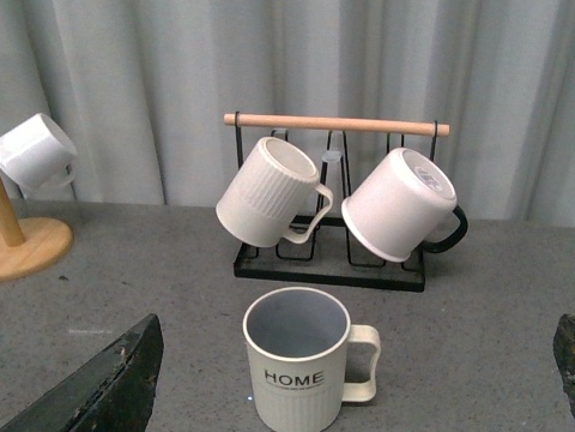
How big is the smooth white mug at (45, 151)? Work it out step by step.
Real size: about 8.0 cm
Edge pixels: (7, 174), (68, 138)
Size in pixels = sqrt((68 - 7)^2 + (174 - 138)^2) = 71 px
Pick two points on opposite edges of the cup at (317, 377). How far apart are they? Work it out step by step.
Real size: about 11.4 cm
Edge pixels: (304, 287), (325, 427)
Size in pixels = sqrt((325 - 304)^2 + (427 - 287)^2) = 142 px
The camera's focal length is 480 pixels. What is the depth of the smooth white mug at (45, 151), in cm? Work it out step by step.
Depth = focal length * real size / size in pixels = 480 * 8.0 / 71 = 54.1 cm
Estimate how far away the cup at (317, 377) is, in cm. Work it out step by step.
Depth = focal length * real size / size in pixels = 480 * 11.4 / 142 = 38.5 cm
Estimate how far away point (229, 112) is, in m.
0.633
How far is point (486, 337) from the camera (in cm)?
48.6
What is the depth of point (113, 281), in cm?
56.4
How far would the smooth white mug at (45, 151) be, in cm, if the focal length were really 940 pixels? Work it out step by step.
Depth = focal length * real size / size in pixels = 940 * 8.0 / 71 = 105.9 cm
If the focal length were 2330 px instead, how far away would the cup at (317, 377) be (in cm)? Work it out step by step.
Depth = focal length * real size / size in pixels = 2330 * 11.4 / 142 = 187.1 cm
